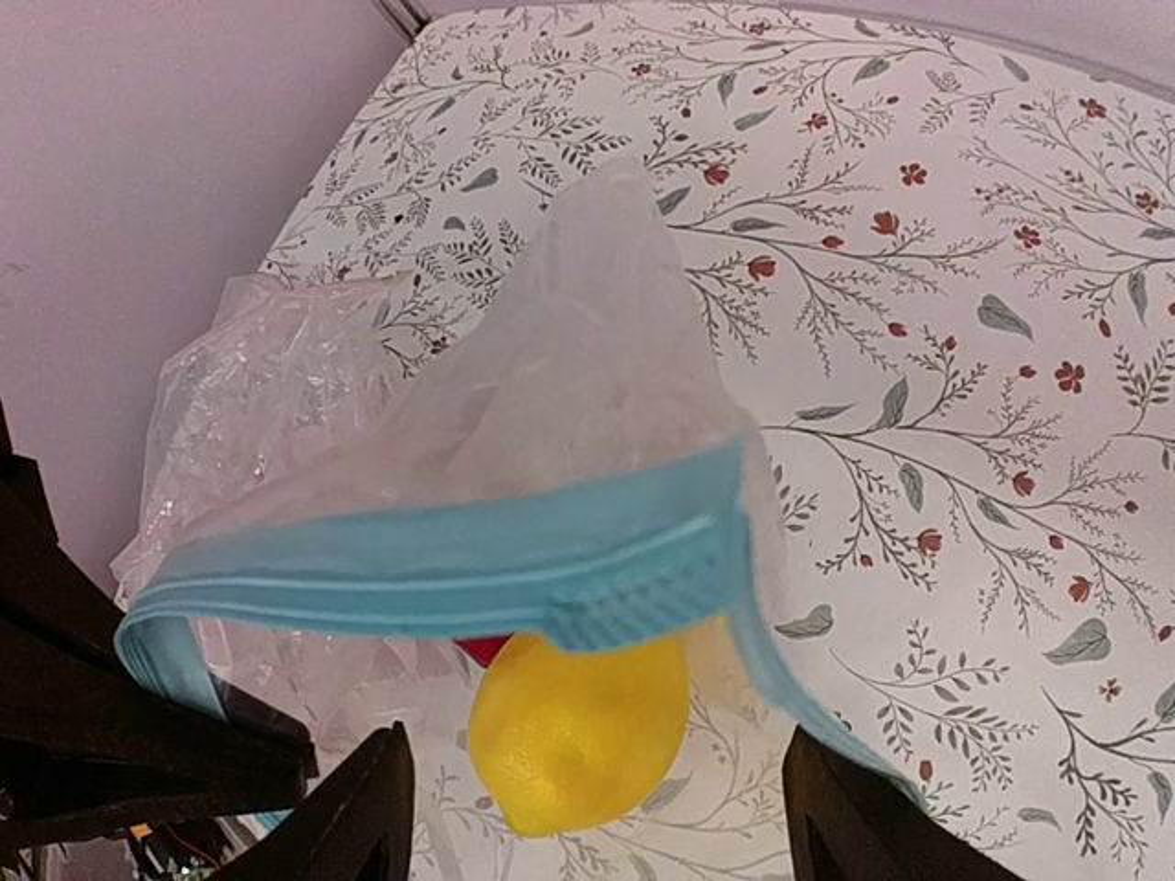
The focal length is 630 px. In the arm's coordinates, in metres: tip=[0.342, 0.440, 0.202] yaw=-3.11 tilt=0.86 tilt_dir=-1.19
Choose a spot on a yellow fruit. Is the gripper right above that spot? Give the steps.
Yellow fruit: pixel (577, 735)
Spot straight below the gripper: (757, 687)
Error right in the image: about -0.032 m
Error up in the image: about -0.004 m
Image right, in the arm's axes = (cos(yaw), sin(yaw)) = (cos(-3.11), sin(-3.11)) = (-1.000, -0.032)
Image up, in the arm's axes = (-sin(yaw), cos(yaw)) = (0.032, -1.000)
Move = error right * image right + error up * image up = -0.032 * (-1.000, -0.032) + (-0.004) * (0.032, -1.000) = (0.032, 0.005) m
Target = tip + move = (0.342, 0.440) + (0.032, 0.005) = (0.374, 0.445) m
Length of the move = sqrt(0.032^2 + 0.005^2) = 0.032 m
Lined up (within 0.02 m)? 0.032 >= 0.02, so no
